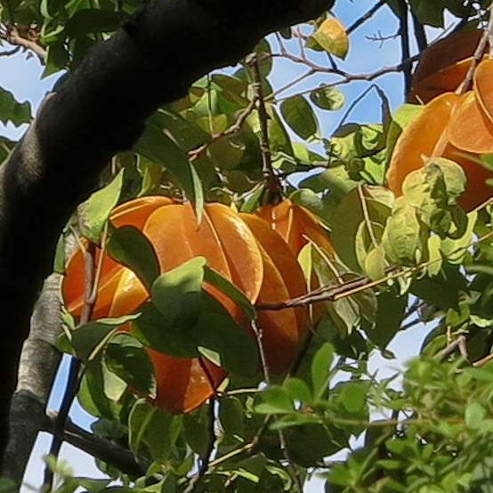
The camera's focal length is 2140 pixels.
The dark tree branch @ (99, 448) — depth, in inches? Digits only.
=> 54.3
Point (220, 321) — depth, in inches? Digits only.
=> 38.1
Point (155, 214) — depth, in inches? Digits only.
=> 42.0
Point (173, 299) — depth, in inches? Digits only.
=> 36.5
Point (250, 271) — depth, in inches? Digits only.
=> 41.3
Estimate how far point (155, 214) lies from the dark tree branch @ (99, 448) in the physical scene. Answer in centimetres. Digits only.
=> 36.6
